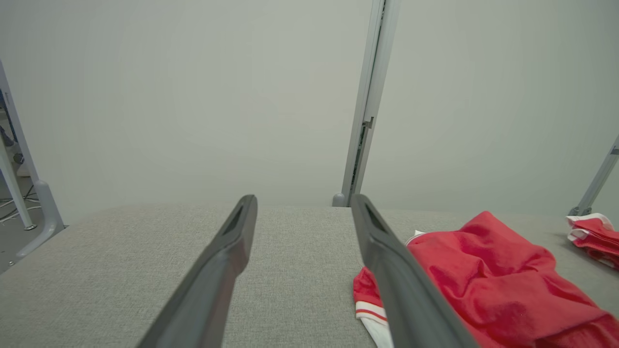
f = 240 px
### What distance separates the spot at (87, 30) from the garment at (489, 280)?
roughly 0.928m

### The spot at (516, 136) is how far from the camera?
roughly 0.781m

### How much distance lies between the spot at (246, 236) and the spot at (475, 45), point to point?
roughly 0.863m

### Depth to the garment at (489, 280), please.
roughly 0.206m

### If I'm looking through this camera, how far away is the spot at (420, 101)?
roughly 0.707m

